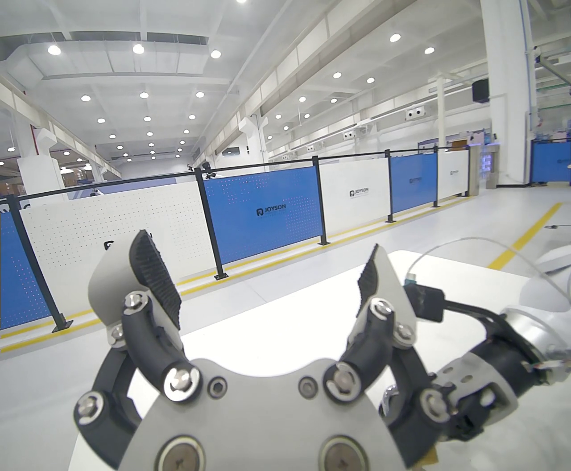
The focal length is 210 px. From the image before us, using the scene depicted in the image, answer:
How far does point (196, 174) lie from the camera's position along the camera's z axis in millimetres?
2075

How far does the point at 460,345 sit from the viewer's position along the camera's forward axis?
0.36m

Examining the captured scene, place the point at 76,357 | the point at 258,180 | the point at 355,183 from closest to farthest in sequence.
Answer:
the point at 76,357 → the point at 258,180 → the point at 355,183

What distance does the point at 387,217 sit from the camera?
3516 millimetres

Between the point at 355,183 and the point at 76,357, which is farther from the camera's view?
the point at 355,183

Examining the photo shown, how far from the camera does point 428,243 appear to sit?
2.36 meters

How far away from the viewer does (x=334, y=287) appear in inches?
24.68

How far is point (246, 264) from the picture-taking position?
248.6cm

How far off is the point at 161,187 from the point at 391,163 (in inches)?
130.16

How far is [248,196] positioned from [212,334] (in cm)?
197.2

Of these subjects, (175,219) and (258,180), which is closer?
(175,219)

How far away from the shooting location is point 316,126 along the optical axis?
7.66 m

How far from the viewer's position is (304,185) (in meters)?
2.66

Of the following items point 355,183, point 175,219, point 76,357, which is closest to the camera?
point 76,357

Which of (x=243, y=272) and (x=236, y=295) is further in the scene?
(x=243, y=272)

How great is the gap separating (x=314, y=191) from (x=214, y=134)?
715.1 cm

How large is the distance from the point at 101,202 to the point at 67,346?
116.0cm

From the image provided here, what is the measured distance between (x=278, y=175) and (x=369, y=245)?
1381 mm

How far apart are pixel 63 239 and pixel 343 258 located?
261.0 cm

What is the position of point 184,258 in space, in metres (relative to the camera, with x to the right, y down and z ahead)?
(-0.871, 0.214, 2.162)

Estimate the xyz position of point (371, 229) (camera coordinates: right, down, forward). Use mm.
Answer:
(1509, -131, 3130)

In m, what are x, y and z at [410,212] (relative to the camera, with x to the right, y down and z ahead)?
(2.518, -0.448, 3.750)

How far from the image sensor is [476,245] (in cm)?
212.7
